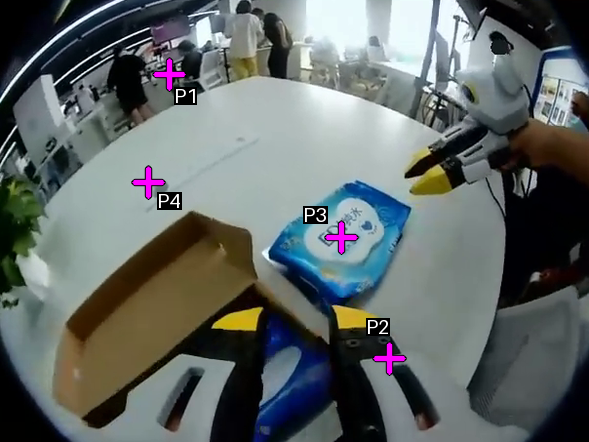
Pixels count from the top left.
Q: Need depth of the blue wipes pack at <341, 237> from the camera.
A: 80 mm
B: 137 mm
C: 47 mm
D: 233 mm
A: D
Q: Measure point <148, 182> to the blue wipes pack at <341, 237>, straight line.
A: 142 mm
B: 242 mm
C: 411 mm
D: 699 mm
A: C
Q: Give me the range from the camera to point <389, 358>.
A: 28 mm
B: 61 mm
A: B
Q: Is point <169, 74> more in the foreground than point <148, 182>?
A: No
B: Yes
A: A
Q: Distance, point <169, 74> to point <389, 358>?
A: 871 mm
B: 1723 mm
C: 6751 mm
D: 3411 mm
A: D
